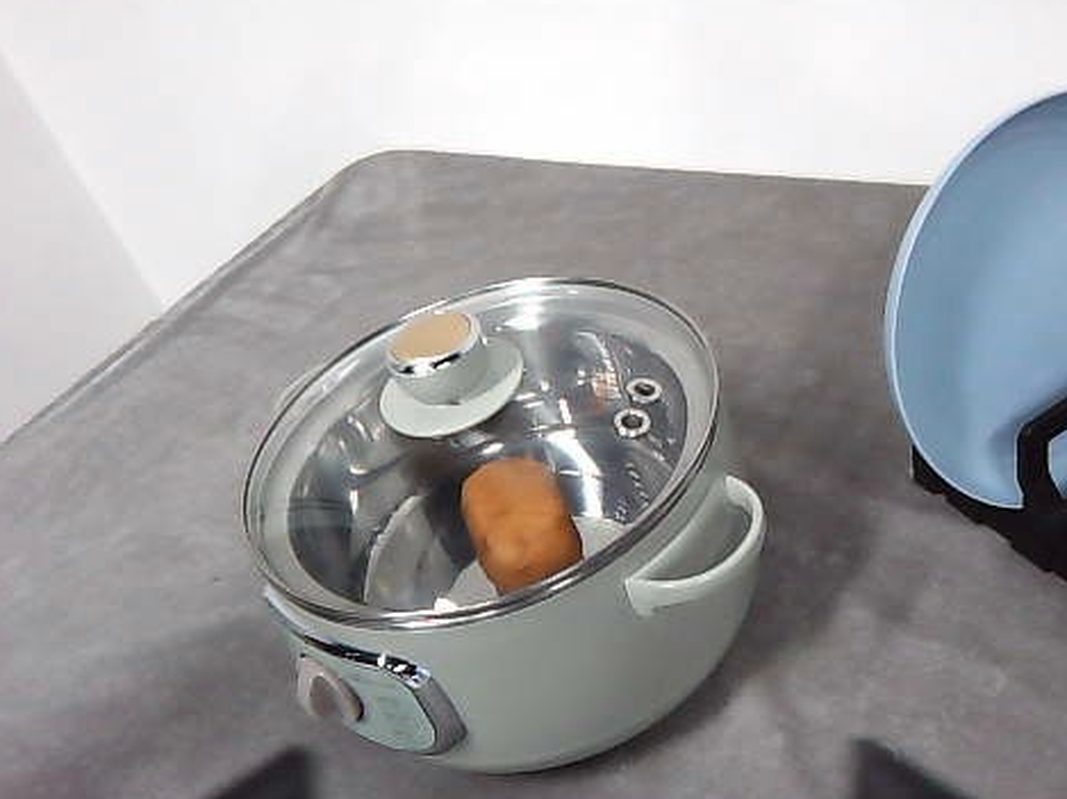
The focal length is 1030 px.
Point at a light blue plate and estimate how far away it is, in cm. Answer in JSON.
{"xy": [1063, 246], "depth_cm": 51.9}
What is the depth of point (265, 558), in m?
0.479
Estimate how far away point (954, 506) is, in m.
0.569
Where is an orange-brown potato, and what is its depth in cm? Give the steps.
Pixel: (517, 515)
Edge pixels: (472, 539), (565, 501)
Size in the image = sqrt((565 - 472)^2 + (539 - 501)^2) = 100 px
Actual size: about 5.0 cm
Distance = focal length * actual size / size in the image = 1030 * 5.0 / 100 = 51.5 cm
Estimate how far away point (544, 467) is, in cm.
53.7
